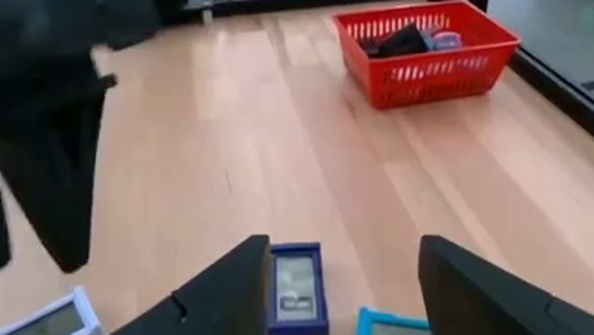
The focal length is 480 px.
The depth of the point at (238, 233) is 33.4 centimetres.
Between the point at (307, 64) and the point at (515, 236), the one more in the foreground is the point at (515, 236).
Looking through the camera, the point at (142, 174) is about 38.6 centimetres away.
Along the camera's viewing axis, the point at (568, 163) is 38.4 centimetres out.
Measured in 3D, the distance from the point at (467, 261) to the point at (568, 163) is 35.3 centimetres.
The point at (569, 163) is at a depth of 38.4 centimetres.
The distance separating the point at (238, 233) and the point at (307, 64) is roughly 25.6 centimetres.
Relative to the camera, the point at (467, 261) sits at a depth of 8.7 centimetres.
